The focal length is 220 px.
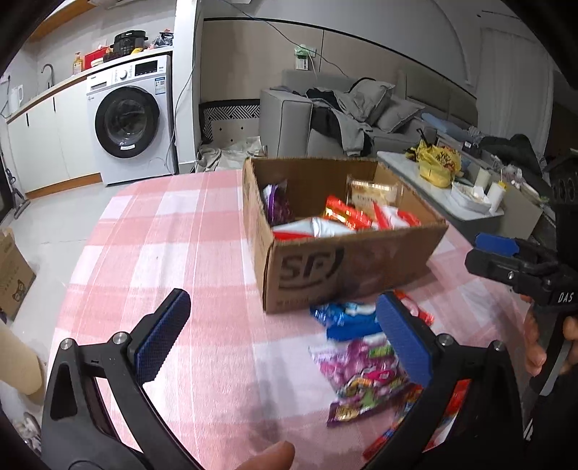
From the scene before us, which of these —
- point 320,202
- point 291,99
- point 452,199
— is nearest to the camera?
point 320,202

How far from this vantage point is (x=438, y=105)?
8.698ft

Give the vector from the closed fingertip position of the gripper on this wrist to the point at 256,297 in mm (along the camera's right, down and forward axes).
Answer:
(-41, 62, 175)

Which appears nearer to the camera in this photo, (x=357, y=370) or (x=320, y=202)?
(x=357, y=370)

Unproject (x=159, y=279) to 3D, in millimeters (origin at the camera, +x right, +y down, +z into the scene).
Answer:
(-202, 80, 309)

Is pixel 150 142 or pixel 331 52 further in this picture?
pixel 331 52

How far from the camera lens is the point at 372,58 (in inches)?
84.31

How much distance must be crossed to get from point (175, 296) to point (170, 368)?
190mm

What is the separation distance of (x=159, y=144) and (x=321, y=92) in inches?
69.86

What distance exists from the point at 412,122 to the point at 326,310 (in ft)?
9.001

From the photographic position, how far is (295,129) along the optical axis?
5.566 ft

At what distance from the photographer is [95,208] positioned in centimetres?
146.3

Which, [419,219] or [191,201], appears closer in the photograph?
[419,219]

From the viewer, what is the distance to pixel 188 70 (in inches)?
57.41

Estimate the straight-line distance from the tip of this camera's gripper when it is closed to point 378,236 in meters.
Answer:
0.140

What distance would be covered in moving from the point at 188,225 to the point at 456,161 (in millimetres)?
1686

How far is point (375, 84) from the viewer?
2.006 meters

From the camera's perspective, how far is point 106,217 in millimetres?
411

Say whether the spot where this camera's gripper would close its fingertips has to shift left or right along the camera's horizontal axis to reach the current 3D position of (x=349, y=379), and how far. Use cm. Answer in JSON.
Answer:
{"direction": "right", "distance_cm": 6.7}

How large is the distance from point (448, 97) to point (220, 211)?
429.6 cm

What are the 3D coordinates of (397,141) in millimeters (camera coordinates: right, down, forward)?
(1154, -903, 1971)

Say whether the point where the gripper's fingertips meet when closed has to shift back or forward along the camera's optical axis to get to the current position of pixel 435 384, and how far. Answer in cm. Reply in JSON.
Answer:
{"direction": "back", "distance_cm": 8.6}

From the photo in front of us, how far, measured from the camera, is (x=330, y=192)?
38.1 centimetres

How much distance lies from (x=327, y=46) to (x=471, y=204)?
2403 mm

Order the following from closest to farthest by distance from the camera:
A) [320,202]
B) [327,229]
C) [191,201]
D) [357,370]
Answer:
[357,370] → [327,229] → [320,202] → [191,201]

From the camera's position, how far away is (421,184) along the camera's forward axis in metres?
1.082

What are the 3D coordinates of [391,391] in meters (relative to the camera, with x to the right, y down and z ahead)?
(0.110, 0.169, 0.166)
